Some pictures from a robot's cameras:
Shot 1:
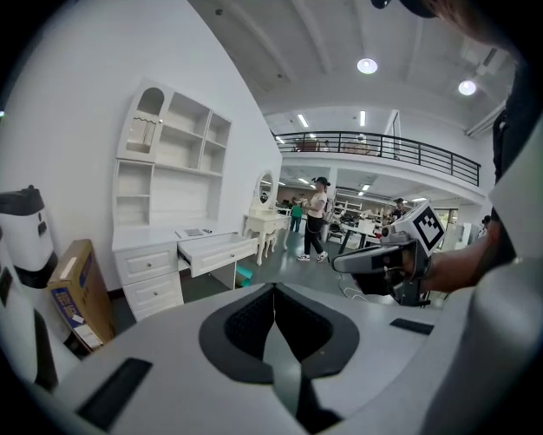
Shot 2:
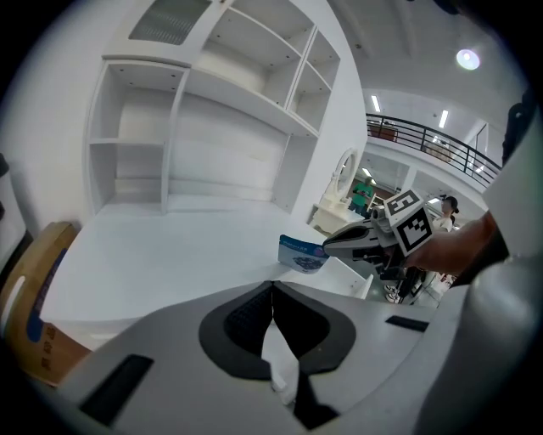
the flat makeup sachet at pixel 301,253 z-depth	0.29 metres
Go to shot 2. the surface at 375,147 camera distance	2.87 metres
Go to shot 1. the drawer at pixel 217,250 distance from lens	0.79 metres
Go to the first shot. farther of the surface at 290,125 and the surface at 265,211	the surface at 290,125
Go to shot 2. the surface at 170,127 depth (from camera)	0.28 metres
